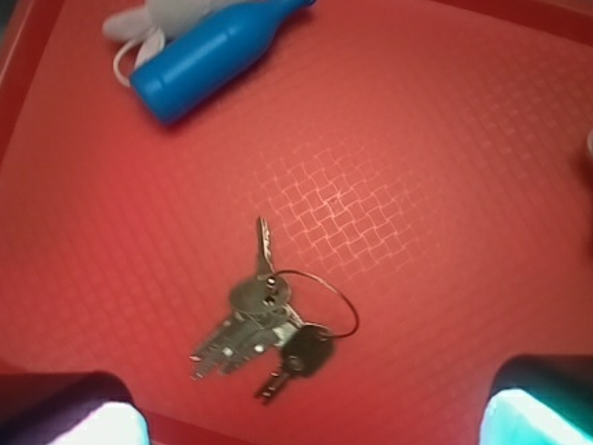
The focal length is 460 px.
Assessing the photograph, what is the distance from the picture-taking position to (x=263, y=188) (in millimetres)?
256

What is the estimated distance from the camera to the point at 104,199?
0.841ft

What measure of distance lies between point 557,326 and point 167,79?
9.97 inches

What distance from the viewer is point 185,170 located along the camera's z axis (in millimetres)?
258

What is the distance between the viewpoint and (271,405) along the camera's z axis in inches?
9.45

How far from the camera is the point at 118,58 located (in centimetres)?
27.1

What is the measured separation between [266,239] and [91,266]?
98 millimetres

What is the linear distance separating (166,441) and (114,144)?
16.7 centimetres

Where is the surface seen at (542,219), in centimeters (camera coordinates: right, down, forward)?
(14.0, -0.2, 25.5)

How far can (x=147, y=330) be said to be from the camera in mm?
244

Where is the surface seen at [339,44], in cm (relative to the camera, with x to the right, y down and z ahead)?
(2.5, -10.5, 27.1)

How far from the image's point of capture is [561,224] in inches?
10.03

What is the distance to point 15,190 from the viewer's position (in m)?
0.260

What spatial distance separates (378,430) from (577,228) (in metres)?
0.160

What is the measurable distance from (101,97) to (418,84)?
18.6cm

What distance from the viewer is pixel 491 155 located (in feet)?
0.851

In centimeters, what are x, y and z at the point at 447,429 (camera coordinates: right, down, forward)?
(8.1, 11.0, 23.7)
